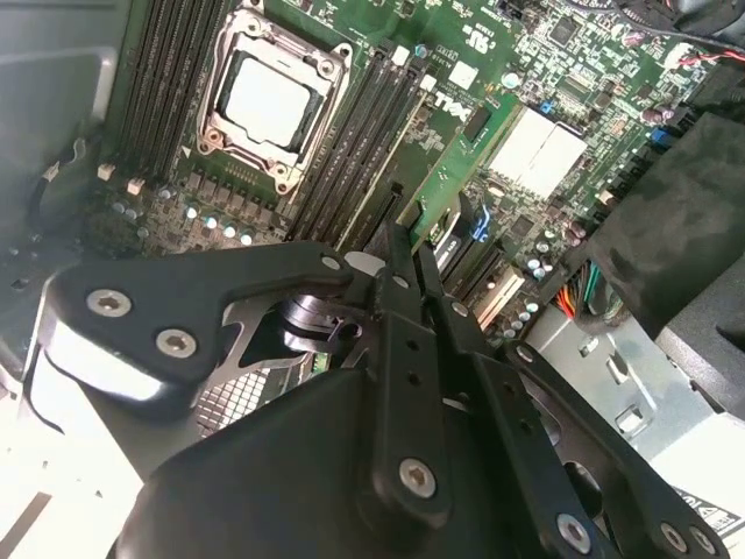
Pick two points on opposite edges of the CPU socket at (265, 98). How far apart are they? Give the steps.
Physical size ≈ 8.2 cm
Endpoints: (238, 159), (294, 36)
Size in pixels = √((294 - 238)² + (159 - 36)²) = 135 px
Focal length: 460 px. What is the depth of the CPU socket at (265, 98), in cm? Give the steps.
Distance = focal length · physical size / size in pixels = 460 · 8.2 / 135 = 27.9 cm
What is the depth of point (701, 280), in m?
0.202
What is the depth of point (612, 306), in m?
0.260
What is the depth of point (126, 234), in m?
0.336
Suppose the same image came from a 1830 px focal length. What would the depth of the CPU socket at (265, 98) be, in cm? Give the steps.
Distance = focal length · physical size / size in pixels = 1830 · 8.2 / 135 = 111.2 cm
